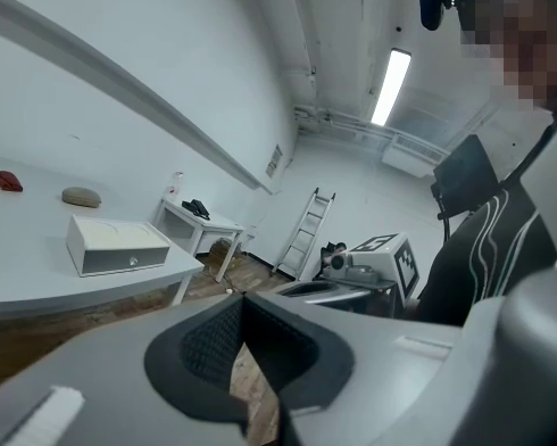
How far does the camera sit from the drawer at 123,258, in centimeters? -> I'd estimate 28.1 cm.
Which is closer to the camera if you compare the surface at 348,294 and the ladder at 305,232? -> It's the surface at 348,294.
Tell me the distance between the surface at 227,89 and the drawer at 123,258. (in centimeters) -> Around 168.4 cm.
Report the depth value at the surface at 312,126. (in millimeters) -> It's about 3264 mm away.
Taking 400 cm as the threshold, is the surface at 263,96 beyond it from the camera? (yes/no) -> No
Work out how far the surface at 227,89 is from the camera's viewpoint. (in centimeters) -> Approximately 129.3 cm.
